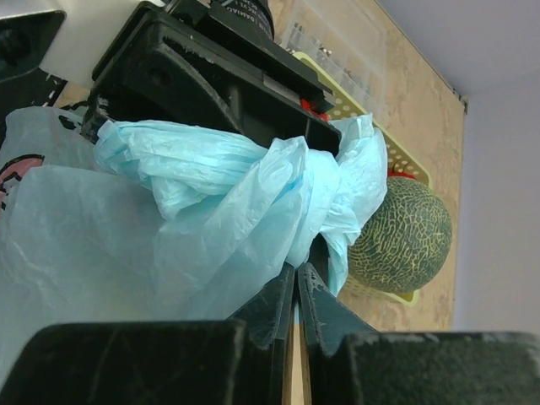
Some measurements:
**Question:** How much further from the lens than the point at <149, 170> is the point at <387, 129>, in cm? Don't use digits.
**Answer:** fifty-three centimetres

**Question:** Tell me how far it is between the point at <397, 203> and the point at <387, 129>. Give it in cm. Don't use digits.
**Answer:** thirty-five centimetres

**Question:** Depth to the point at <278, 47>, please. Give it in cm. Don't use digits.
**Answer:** sixteen centimetres

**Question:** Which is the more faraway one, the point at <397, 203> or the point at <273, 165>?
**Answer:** the point at <397, 203>

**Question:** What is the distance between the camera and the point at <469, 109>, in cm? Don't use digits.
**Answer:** eighty-nine centimetres

